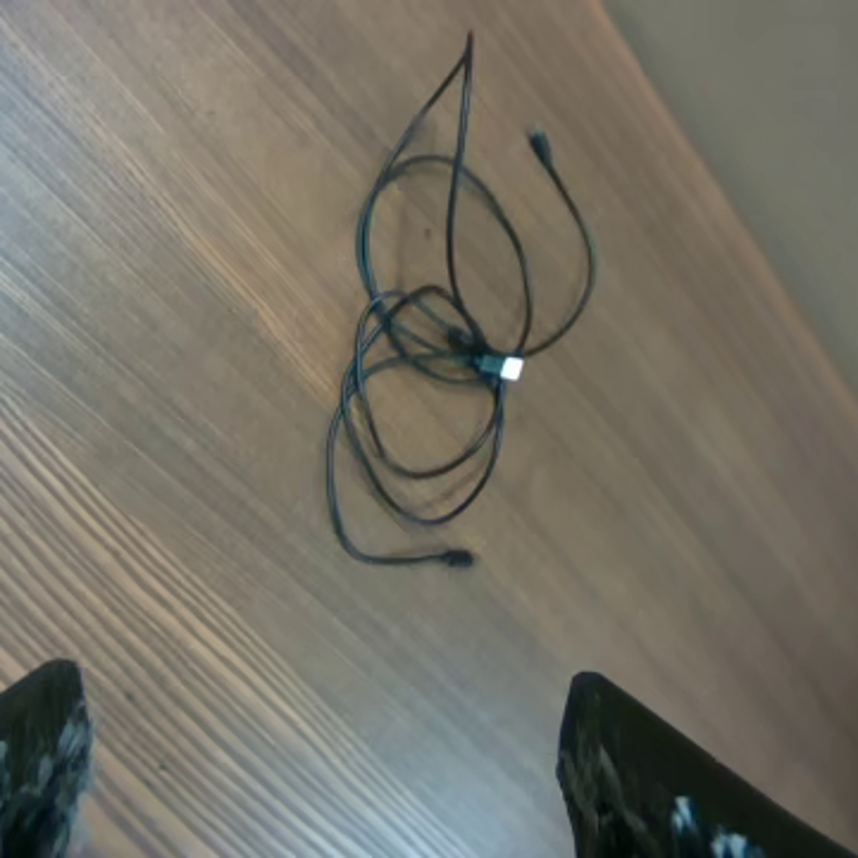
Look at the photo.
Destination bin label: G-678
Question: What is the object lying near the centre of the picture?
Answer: It is a dark, loosely coiled cable with connectors.

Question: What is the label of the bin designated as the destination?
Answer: G-678

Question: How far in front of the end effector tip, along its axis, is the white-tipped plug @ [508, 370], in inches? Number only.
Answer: 15.0

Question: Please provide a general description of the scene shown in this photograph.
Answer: A dark, thin cable lies in loose, tangled loops on a brown wood-grain surface. Two dark gripper fingers appear at the lower corners of the view, and a plain greyish area is visible beyond the edge of the surface at the upper right.

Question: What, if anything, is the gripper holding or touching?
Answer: Nothing visible.

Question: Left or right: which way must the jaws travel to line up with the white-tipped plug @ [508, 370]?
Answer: right

